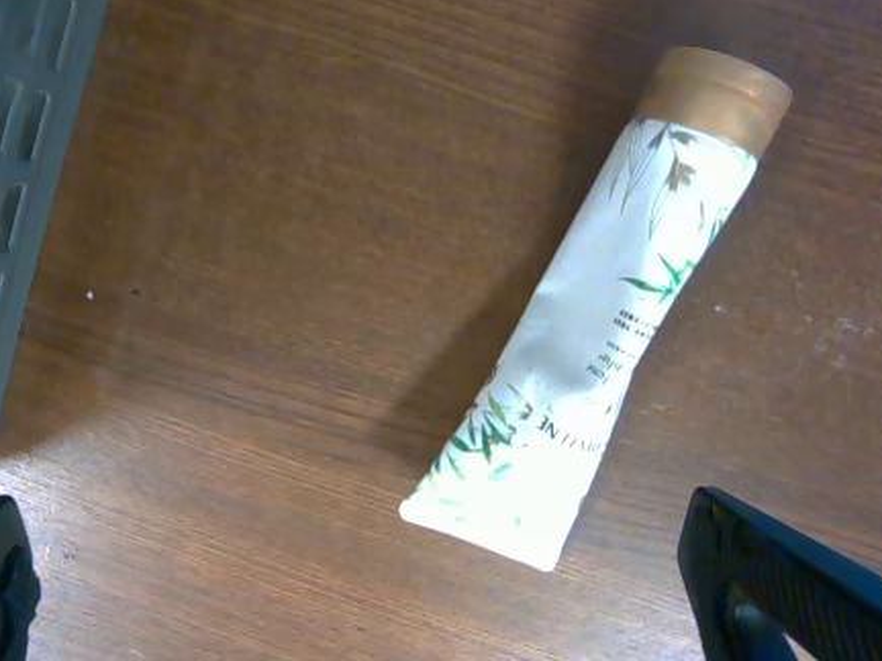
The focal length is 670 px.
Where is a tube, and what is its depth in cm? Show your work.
Location: (501, 494)
Edge pixels: (474, 543), (722, 55)
Size in pixels = √((722 - 474)² + (543 - 55)²) = 547 px
Actual size ≈ 20.6 cm
Distance = focal length · actual size / size in pixels = 670 · 20.6 / 547 = 25.2 cm
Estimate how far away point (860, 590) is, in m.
0.07
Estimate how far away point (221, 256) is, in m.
0.30
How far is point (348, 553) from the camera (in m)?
0.30
